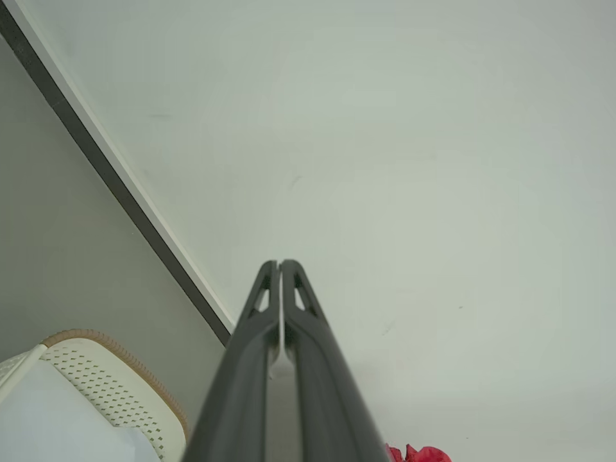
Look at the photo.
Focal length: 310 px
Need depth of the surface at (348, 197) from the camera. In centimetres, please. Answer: 61.5 cm
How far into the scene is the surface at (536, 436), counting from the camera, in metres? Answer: 0.925 m
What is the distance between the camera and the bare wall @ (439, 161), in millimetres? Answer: 574 mm
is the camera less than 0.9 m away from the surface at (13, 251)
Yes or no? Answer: yes
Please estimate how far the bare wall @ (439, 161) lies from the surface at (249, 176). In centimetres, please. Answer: 34.0 cm
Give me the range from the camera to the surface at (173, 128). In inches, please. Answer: 22.2 in
